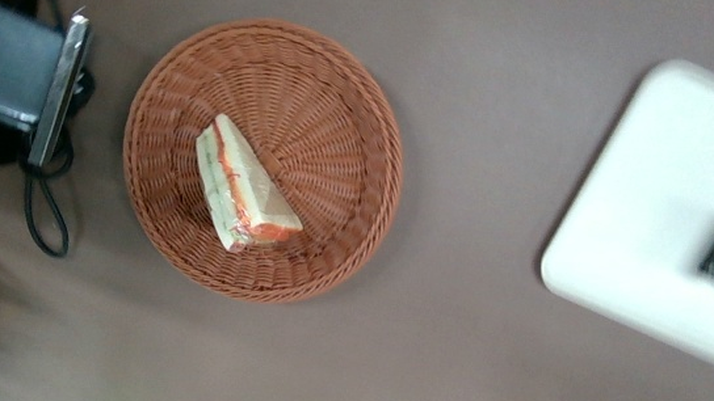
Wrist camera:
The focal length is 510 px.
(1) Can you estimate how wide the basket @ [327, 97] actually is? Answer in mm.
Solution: Approximately 296 millimetres
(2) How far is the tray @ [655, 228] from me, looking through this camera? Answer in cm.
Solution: Approximately 56.2 centimetres
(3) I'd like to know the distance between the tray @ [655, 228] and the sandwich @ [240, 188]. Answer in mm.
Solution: Approximately 455 millimetres
